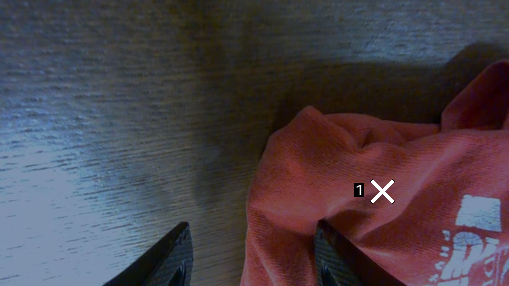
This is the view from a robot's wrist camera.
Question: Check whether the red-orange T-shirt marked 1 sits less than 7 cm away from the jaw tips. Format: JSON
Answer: {"value": true}

